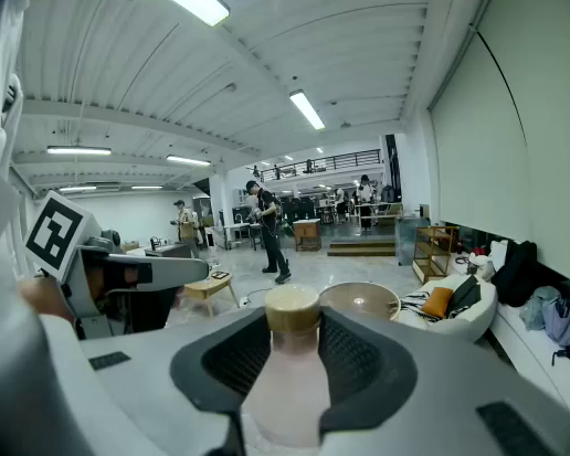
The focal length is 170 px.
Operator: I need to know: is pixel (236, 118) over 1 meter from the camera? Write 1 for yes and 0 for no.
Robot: 1
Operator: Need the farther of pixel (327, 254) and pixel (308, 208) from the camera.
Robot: Pixel (308, 208)
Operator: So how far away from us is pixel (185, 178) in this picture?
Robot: 5.21 meters
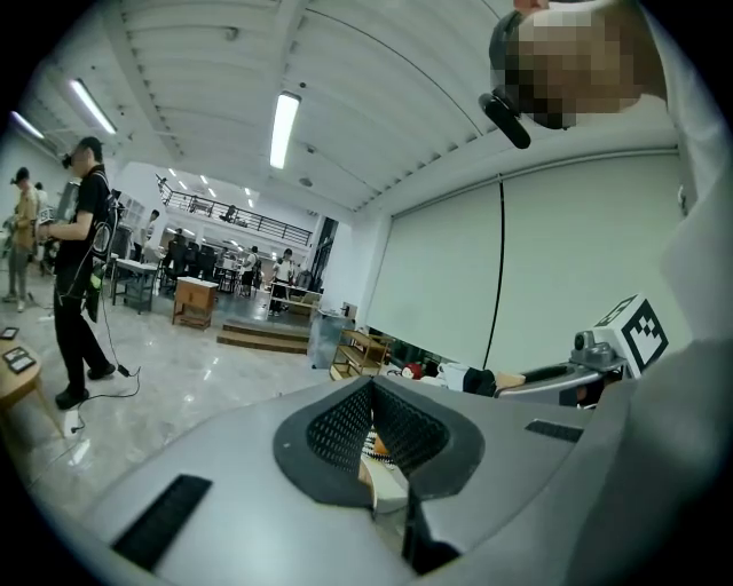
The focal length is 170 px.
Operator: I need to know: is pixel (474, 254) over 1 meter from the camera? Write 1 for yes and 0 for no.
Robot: 1
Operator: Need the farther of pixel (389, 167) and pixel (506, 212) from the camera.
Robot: Pixel (389, 167)
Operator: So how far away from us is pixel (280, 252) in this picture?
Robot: 4.65 meters
